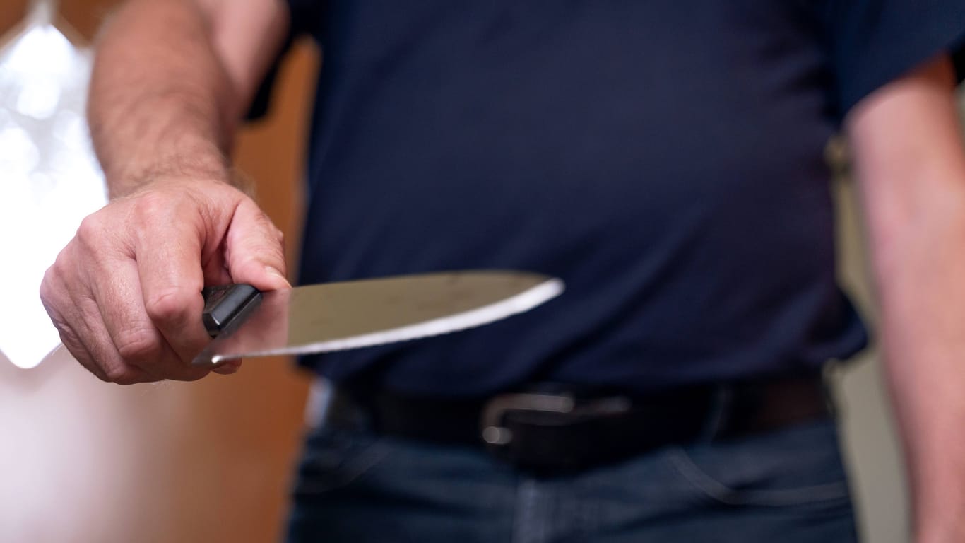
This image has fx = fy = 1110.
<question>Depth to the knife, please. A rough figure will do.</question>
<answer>Maybe 54 centimeters.</answer>
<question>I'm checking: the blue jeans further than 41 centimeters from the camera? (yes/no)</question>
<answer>yes</answer>
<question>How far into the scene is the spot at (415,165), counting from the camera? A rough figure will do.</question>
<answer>The camera is 83 centimeters from the spot at (415,165).</answer>
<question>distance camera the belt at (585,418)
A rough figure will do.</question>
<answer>Depth: 78 centimeters.</answer>
